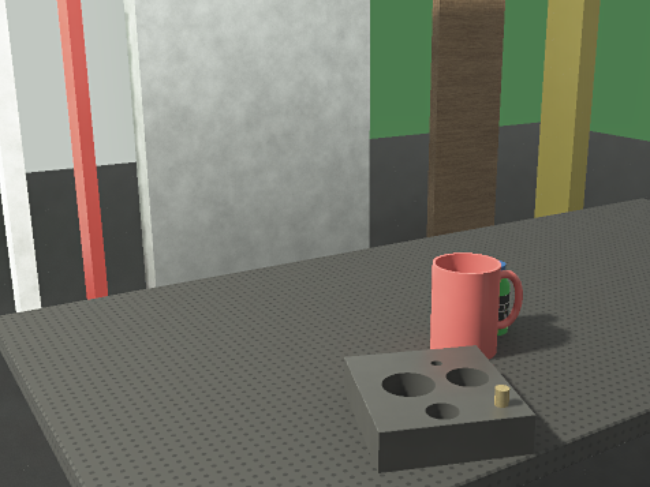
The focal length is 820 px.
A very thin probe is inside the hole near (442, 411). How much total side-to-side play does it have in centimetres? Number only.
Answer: 3
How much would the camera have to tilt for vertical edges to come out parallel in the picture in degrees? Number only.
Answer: 17
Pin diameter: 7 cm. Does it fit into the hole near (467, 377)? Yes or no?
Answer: No.
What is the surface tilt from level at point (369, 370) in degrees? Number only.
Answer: 0
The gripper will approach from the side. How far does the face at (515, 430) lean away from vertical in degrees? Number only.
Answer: 0
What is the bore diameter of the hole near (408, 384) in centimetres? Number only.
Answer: 5
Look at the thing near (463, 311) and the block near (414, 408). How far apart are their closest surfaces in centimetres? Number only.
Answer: 4
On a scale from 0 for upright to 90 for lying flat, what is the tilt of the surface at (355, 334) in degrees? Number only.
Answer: 90
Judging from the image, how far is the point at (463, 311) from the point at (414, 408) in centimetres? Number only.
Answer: 20
